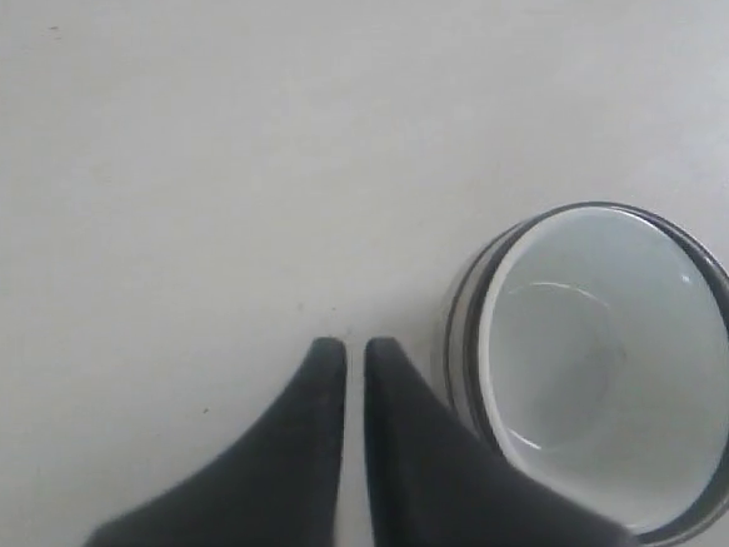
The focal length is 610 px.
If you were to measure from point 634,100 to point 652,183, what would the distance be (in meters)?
0.05

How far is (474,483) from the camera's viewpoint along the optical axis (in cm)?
7.1

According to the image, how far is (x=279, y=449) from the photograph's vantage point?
3.08 inches

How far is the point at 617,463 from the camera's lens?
11.14 inches

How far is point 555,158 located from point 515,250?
0.419ft

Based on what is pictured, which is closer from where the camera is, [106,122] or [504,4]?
[106,122]

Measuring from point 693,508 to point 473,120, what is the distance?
0.710 ft

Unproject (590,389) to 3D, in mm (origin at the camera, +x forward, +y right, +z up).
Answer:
(305, 111, -57)

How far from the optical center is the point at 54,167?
0.29 m

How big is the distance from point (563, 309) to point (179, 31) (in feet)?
0.80

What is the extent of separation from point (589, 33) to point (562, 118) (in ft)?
0.21

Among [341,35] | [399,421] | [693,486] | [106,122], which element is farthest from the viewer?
[341,35]

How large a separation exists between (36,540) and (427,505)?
0.855ft

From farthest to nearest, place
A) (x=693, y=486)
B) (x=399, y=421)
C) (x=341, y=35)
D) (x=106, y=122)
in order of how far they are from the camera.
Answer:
(x=341, y=35)
(x=106, y=122)
(x=693, y=486)
(x=399, y=421)

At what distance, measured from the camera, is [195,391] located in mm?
288

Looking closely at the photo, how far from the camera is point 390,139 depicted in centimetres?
33.5

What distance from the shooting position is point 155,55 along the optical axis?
317 mm

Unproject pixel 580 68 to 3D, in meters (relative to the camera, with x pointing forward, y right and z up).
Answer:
(0.372, 0.132, 0.125)

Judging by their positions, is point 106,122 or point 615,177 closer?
point 106,122

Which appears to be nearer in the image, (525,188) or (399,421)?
(399,421)

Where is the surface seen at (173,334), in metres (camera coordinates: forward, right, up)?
(0.291, -0.090, -0.029)

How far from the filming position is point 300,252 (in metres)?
0.31

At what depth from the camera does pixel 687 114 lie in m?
0.38
